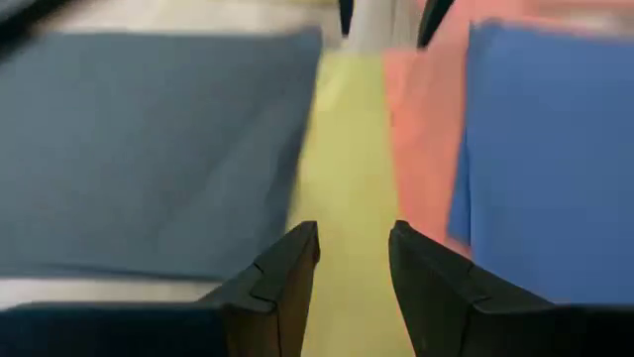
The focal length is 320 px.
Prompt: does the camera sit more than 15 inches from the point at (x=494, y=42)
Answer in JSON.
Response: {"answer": false}

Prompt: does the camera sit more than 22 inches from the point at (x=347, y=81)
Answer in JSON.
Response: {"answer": false}

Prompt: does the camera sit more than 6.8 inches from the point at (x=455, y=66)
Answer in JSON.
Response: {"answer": true}

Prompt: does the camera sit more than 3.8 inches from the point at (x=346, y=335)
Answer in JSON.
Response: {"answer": true}

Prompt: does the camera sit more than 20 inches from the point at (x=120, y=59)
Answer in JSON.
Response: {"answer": false}

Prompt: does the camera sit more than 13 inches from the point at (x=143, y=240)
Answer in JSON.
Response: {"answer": false}

